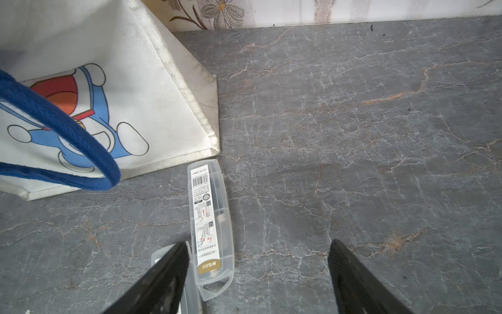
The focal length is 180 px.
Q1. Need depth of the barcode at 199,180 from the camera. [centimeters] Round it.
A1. 22 centimeters

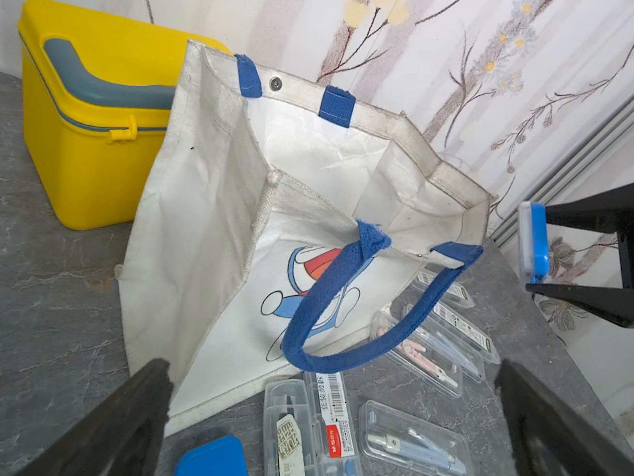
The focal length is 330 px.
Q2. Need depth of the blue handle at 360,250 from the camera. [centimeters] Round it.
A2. 19 centimeters

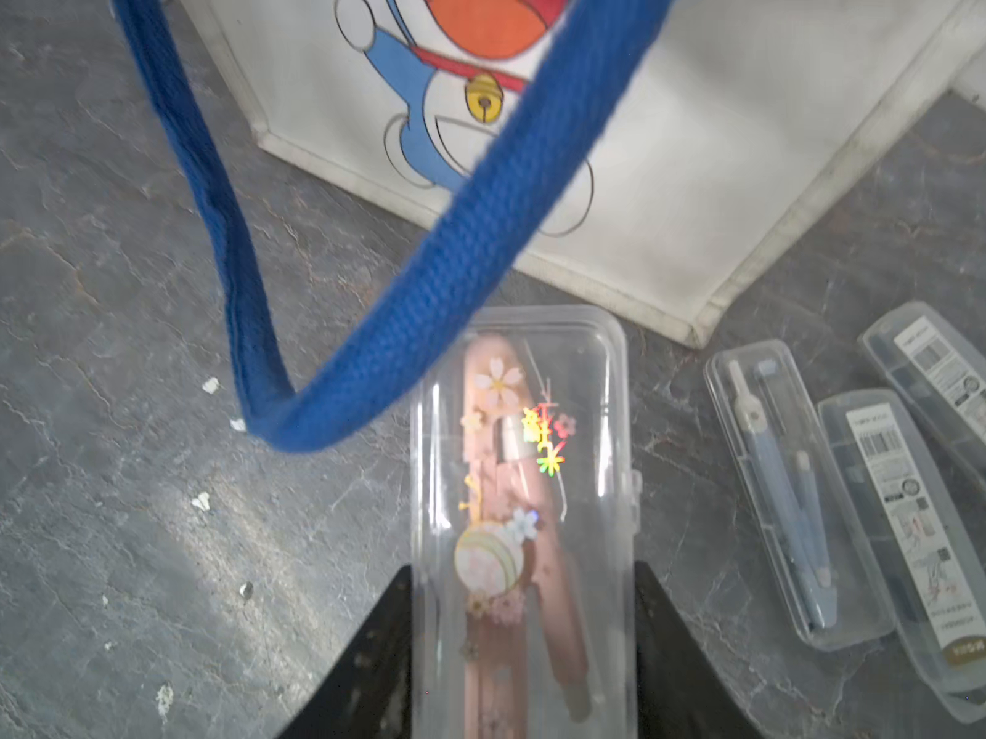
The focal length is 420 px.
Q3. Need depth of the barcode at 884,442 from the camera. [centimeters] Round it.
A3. 22 centimeters

